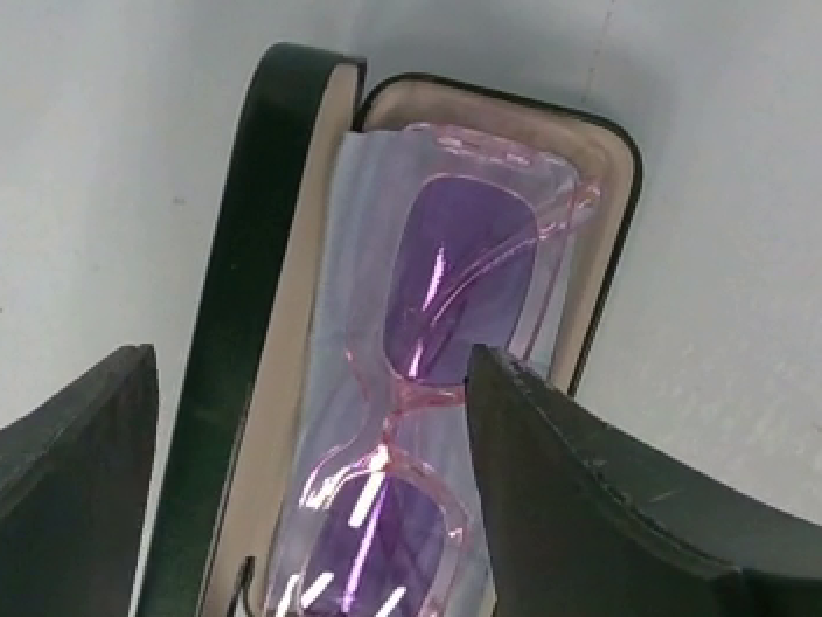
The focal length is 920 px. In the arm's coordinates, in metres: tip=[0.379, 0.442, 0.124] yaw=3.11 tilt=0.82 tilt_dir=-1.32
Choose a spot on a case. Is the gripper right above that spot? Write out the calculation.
Case: at (246, 368)
Going straight down, the gripper lands at: (405, 298)
Error right in the image ≈ -0.018 m
Error up in the image ≈ -0.006 m
Image right, in the arm's axes = (cos(yaw), sin(yaw)) = (cos(3.11), sin(3.11)) = (-1.000, 0.032)
Image up, in the arm's axes = (-sin(yaw), cos(yaw)) = (-0.032, -1.000)
Move = error right × image right + error up × image up = -0.018 × (-1.000, 0.032) + (-0.006) × (-0.032, -1.000) = (0.018, 0.005) m
New position = tip + move = (0.379, 0.442) + (0.018, 0.005) = (0.397, 0.447) m
Distance to move = √(0.018² + 0.005²) = 0.019 m
Lined up (within 0.02 m)? 0.019 < 0.02, so yes
